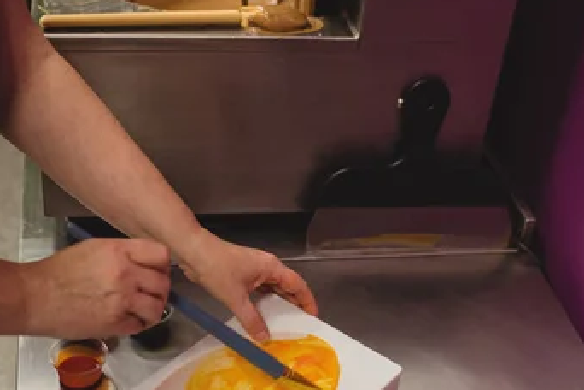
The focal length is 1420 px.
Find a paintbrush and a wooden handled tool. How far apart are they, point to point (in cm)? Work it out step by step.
Paintbrush: at (243, 348), depth ≈ 123.9 cm
Wooden handled tool: at (193, 17), depth ≈ 135.7 cm
Difference across the image ≈ 31.6 cm
Depth difference = 135.7 - 123.9 = 11.8 cm
Distance = √(difference across the image² + depth difference²) = √(31.6² + 11.8²) = 33.7 cm
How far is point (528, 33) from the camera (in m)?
1.546
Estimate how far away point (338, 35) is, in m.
1.378
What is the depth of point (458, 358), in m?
1.376
